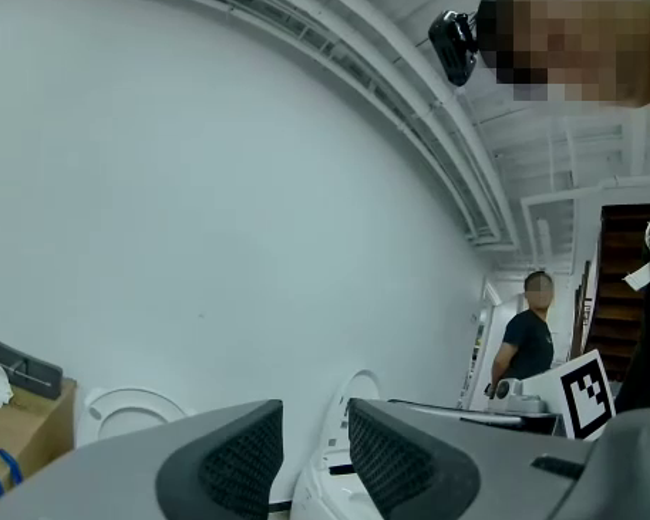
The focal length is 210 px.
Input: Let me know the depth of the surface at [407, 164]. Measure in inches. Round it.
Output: about 64 inches
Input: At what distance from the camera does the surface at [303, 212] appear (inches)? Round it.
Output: about 42 inches
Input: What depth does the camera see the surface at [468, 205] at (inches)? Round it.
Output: about 76 inches
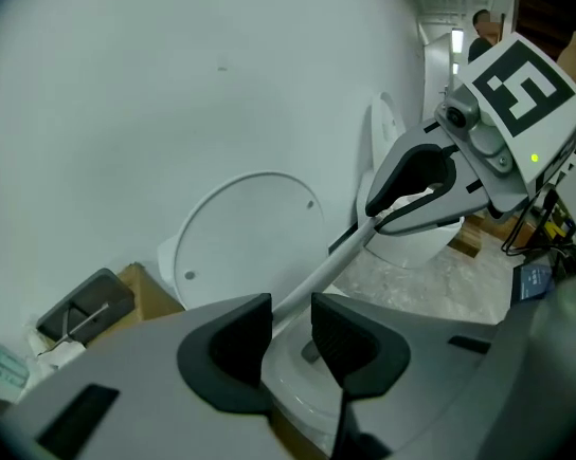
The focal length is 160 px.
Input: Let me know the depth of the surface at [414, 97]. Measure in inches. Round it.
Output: about 51 inches
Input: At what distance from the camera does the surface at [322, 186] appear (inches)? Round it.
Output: about 30 inches
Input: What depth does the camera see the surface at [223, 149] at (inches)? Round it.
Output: about 16 inches
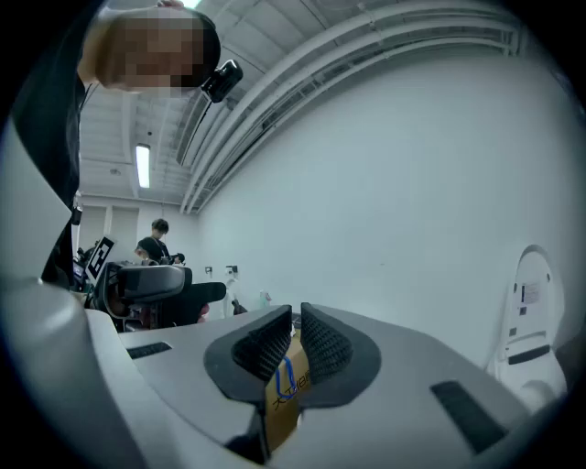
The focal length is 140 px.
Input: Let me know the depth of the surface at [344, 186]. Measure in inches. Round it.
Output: about 36 inches
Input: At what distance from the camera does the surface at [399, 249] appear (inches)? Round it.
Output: about 27 inches
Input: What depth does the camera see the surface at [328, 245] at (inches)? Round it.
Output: about 38 inches
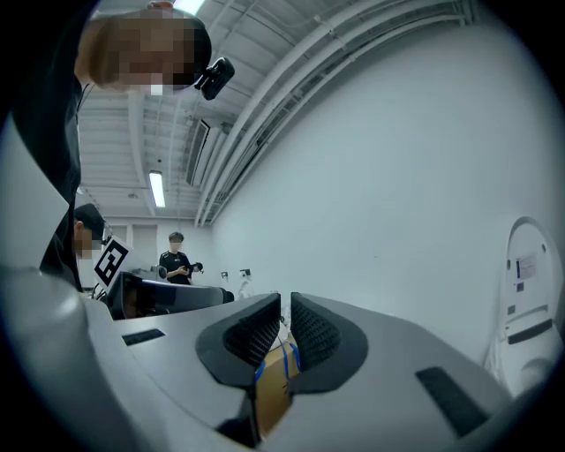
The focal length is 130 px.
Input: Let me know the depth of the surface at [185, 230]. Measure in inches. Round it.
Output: about 133 inches
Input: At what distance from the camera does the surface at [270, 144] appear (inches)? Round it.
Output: about 65 inches
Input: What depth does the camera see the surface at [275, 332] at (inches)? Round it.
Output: about 4 inches
